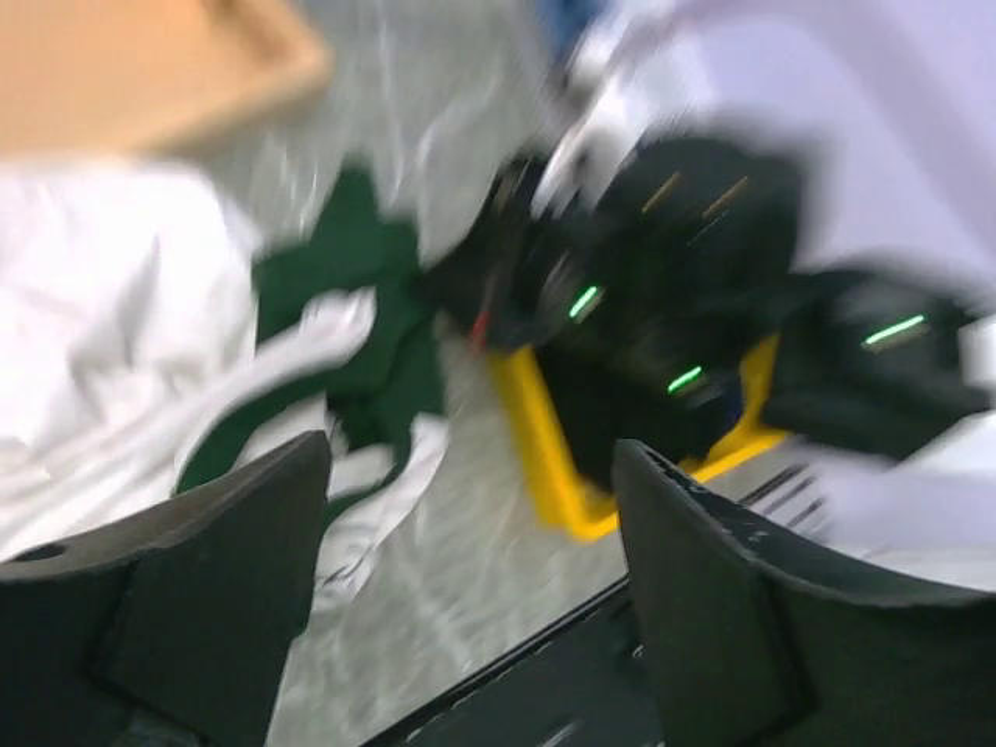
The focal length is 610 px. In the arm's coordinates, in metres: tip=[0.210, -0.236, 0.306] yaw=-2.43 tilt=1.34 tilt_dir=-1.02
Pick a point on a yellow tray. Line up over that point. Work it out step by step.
Yellow tray: at (571, 505)
Going straight down, the gripper lands at: (216, 557)
Error right in the picture ≈ 0.233 m
Error up in the picture ≈ 0.053 m
Picture right, in the arm's axes = (cos(yaw), sin(yaw)) = (cos(-2.43), sin(-2.43)) = (-0.757, -0.653)
Picture up, in the arm's axes = (-sin(yaw), cos(yaw)) = (0.653, -0.757)
Move = error right × picture right + error up × picture up = 0.233 × (-0.757, -0.653) + 0.053 × (0.653, -0.757) = (-0.142, -0.192) m
Target = tip + move = (0.210, -0.236) + (-0.142, -0.192) = (0.068, -0.428) m
Distance to move = √((-0.142)² + (-0.192)²) = 0.239 m
Lined up to begin with (within 0.02 m)? 0.239 ≥ 0.02, so no
